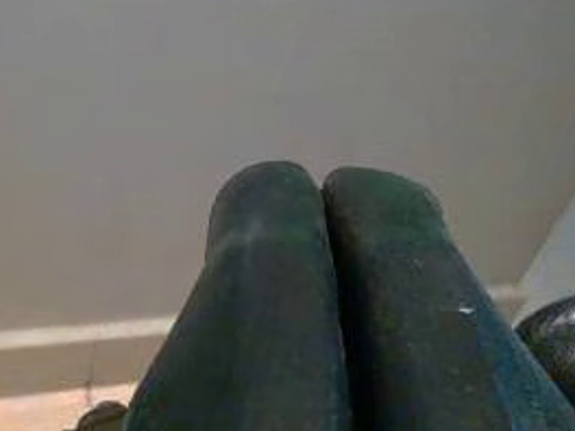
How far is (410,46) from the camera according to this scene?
0.85 m

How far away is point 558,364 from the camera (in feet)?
0.61

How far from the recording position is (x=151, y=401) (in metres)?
0.07

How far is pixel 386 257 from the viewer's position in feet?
0.25

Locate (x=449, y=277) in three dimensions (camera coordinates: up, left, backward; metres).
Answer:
(-0.005, -0.013, -0.073)

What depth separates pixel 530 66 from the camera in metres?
0.94

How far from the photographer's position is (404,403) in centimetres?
6.3

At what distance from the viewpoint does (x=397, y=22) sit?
32.32 inches

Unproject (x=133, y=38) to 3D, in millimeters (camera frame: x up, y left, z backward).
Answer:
(148, 129, -727)

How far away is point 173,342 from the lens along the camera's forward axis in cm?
6.9

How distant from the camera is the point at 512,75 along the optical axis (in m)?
0.93

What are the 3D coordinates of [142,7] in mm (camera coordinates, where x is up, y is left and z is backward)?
(170, 119, -708)
